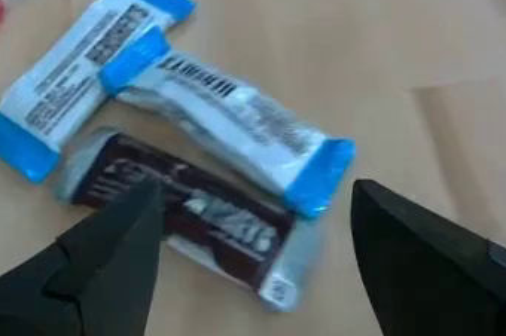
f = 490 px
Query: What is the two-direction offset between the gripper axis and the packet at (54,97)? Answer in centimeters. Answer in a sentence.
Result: Lining the jaws up with the packet at (54,97) requires a translation of 7.2 centimeters left and 0.2 centimeters up.
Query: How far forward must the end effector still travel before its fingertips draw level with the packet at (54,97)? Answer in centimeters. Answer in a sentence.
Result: The remaining forward travel before the fingers are even with the packet at (54,97) is 7.4 centimeters.
